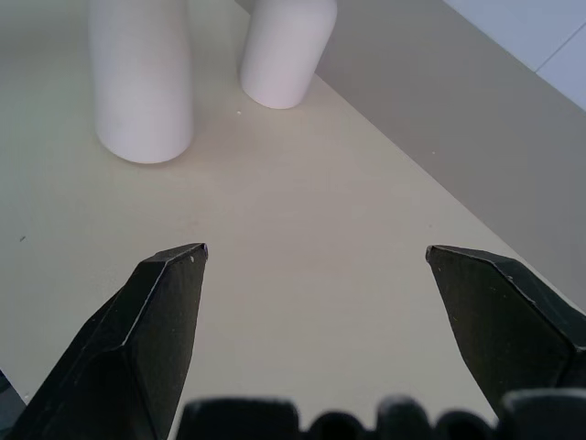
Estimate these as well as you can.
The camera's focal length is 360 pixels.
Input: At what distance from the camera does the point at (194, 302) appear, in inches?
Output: Its depth is about 3.7 inches.
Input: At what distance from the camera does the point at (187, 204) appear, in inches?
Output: Its depth is about 12.0 inches.
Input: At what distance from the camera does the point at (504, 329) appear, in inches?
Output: Its depth is about 2.8 inches.
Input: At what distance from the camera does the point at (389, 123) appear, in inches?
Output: Its depth is about 17.8 inches.
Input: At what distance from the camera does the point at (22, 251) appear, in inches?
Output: Its depth is about 9.8 inches.
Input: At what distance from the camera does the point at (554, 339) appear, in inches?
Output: Its depth is about 2.4 inches.
